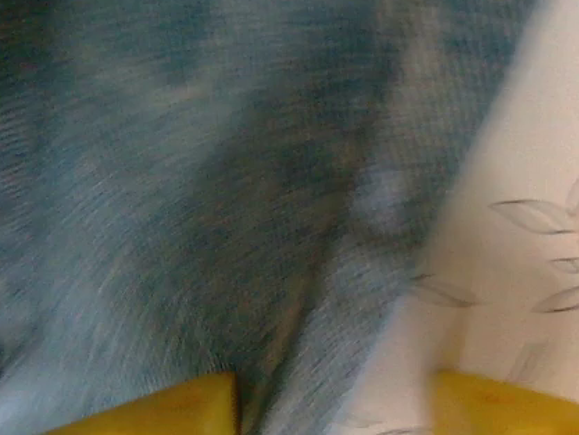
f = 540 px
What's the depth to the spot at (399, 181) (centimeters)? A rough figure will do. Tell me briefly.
About 7 centimetres from the camera.

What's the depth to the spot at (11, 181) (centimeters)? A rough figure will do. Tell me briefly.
About 9 centimetres from the camera.

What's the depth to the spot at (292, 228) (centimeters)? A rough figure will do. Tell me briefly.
About 8 centimetres from the camera.

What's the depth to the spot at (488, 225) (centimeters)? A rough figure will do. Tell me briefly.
About 7 centimetres from the camera.

